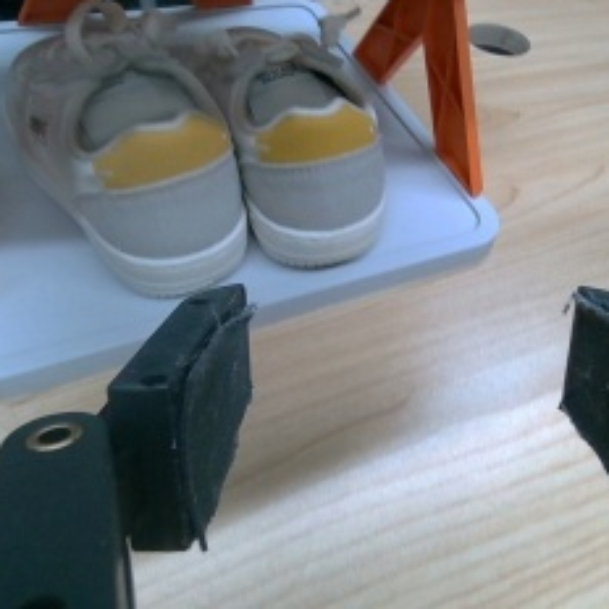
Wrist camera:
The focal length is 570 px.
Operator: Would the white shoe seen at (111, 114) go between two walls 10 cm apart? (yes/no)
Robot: Yes
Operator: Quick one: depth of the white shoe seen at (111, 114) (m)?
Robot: 0.207 m
